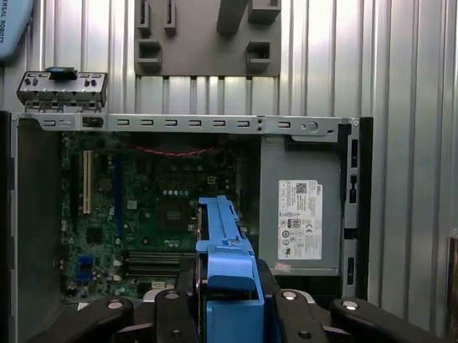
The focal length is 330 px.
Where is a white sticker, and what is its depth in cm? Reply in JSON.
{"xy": [301, 218], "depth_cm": 32.0}
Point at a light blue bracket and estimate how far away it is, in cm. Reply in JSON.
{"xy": [227, 267], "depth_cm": 12.5}
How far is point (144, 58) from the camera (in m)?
0.43
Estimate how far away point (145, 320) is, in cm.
10.6
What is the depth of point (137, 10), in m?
0.45
